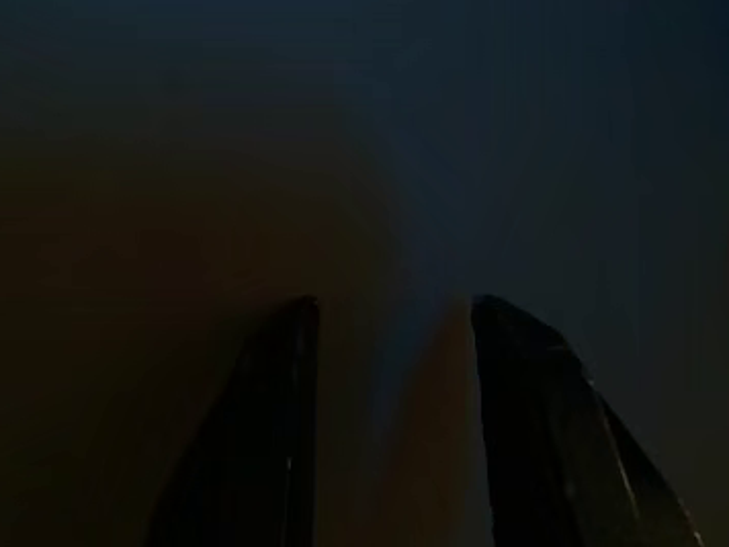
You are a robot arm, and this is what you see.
Q: Depth reading at pixel 308,353?
A: Around 3.3 inches
Q: Judging from the image, how far is pixel 46,169 from pixel 308,353?
A: Around 1.3 inches
Q: What's the z-distance of pixel 619,455 from the camera?
A: Around 3.2 inches
Q: Estimate depth: pixel 398,50.
A: Around 4.0 inches
Q: Checking: how far is pixel 359,205 from my camera right now?
A: Around 3.4 inches
Q: Depth reading at pixel 291,29?
A: Around 3.6 inches
Q: How far is pixel 398,50 from pixel 291,29?
A: Around 0.6 inches
Q: Less than 7 inches from the camera: is that where pixel 46,169 is? Write 1 for yes and 0 for no.
A: 1
